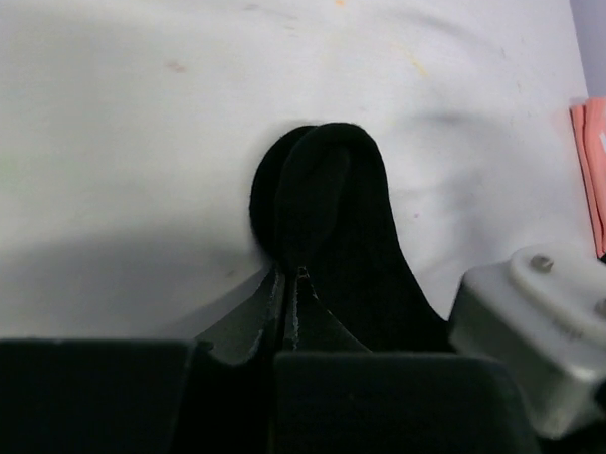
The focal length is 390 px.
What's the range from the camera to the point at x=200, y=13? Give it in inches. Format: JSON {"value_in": 5.9}
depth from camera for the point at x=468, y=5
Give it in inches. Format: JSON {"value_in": 12.4}
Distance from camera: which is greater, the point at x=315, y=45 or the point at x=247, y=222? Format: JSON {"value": "point at x=315, y=45"}
